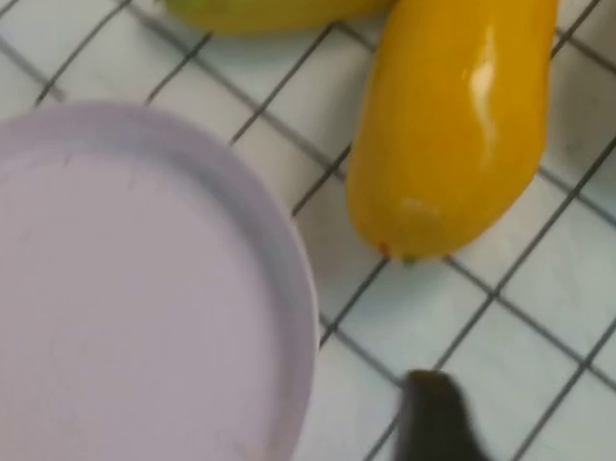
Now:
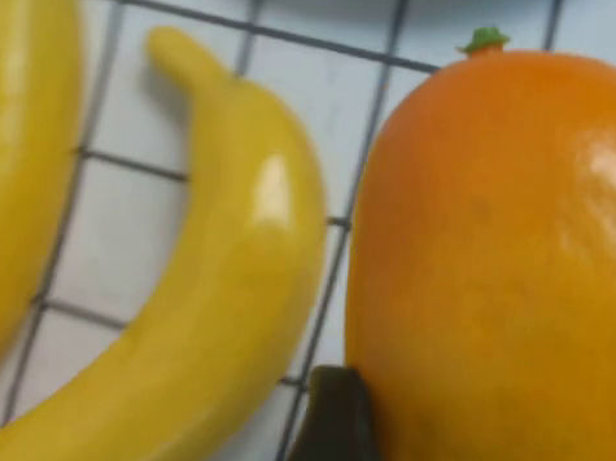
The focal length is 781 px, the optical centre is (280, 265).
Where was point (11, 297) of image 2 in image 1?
out of view
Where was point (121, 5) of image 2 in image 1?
out of view
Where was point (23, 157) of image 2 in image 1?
out of view
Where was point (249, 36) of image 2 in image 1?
out of view
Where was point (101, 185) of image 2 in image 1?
out of view
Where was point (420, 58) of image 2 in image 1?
out of view
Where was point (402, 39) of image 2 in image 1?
out of view
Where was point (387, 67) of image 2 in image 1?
out of view
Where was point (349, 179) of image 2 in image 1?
out of view
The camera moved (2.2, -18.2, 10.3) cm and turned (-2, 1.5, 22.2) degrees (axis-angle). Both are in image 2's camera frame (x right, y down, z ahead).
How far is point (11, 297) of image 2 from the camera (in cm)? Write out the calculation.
In image 1: out of view, so can't triangulate
Depth by eye: about 20.4 cm
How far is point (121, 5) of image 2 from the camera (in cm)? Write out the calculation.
In image 1: out of view, so can't triangulate
Depth by eye: about 21.5 cm
